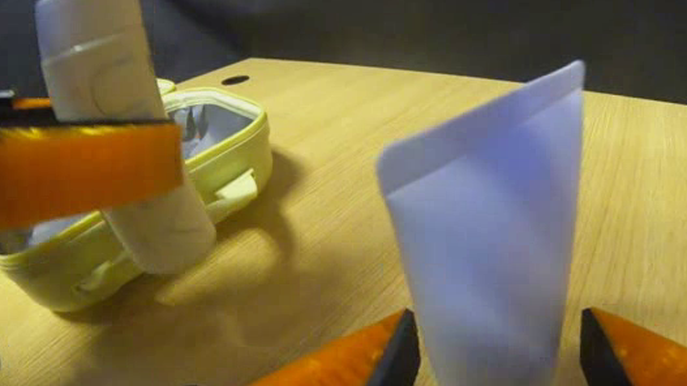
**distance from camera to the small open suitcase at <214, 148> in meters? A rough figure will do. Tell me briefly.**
Close to 0.30 metres.

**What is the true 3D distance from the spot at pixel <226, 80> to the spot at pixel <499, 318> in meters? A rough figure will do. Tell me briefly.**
Around 0.74 metres.

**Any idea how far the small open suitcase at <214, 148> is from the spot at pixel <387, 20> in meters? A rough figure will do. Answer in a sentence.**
That's roughly 0.40 metres.

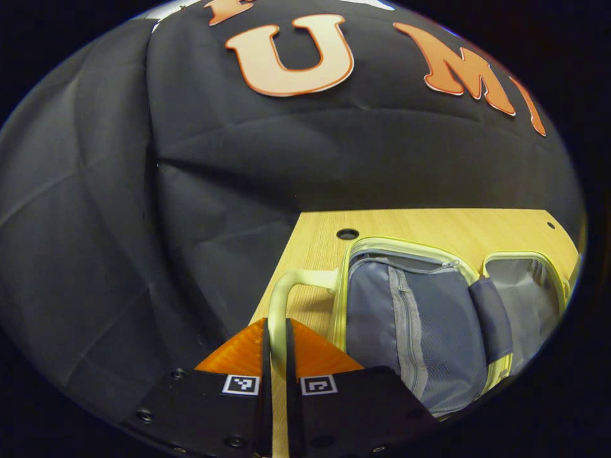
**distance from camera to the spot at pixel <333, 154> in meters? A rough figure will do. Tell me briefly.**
Close to 0.49 metres.

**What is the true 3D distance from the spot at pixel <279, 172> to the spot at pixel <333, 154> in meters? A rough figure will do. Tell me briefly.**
Around 0.16 metres.

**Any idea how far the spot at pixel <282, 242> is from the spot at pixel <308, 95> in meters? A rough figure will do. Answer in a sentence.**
That's roughly 0.50 metres.

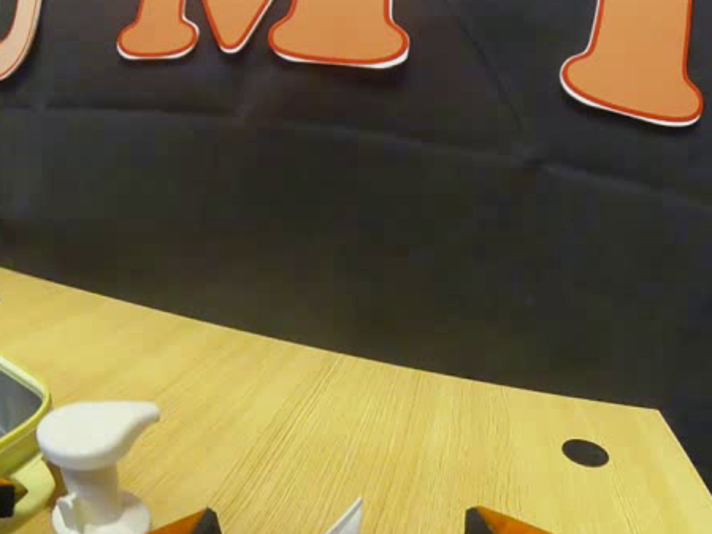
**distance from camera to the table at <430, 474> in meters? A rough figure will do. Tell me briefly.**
Close to 0.40 metres.

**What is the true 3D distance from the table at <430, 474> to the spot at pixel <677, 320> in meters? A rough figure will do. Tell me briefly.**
Around 0.35 metres.

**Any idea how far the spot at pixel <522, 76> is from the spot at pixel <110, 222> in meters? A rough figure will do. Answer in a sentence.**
That's roughly 0.54 metres.

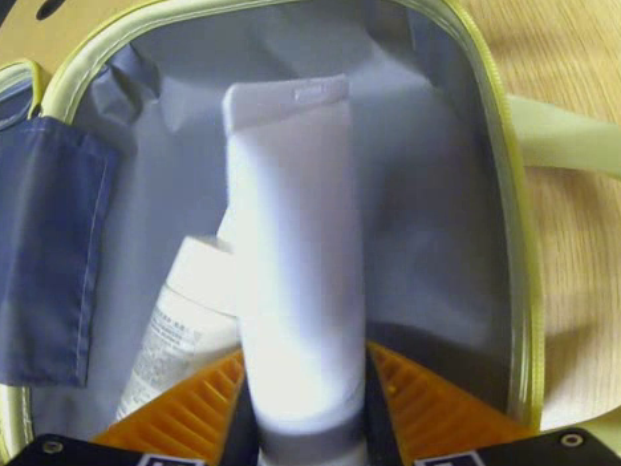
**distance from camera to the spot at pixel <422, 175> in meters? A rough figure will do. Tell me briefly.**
Close to 0.17 metres.

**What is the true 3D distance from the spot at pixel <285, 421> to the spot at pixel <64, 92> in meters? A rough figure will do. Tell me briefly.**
Around 0.20 metres.

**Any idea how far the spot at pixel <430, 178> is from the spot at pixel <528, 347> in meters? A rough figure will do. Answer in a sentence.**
That's roughly 0.09 metres.

